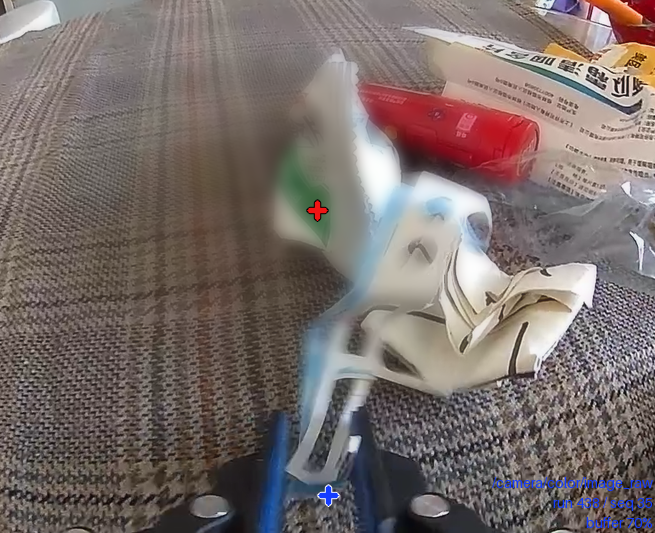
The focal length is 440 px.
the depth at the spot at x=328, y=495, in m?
0.116m

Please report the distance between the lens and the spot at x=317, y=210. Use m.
0.143m

